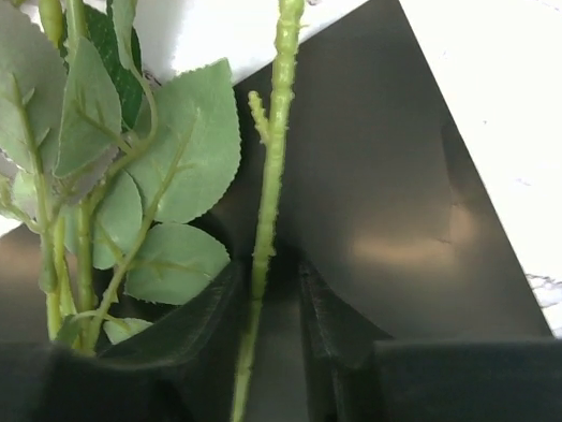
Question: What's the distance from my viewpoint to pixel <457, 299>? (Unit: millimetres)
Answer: 158

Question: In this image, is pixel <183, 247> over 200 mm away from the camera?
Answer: no

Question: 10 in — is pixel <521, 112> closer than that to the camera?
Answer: yes

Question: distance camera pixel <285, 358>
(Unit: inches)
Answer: 6.3

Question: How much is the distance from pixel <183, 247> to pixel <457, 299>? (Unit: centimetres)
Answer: 10.3

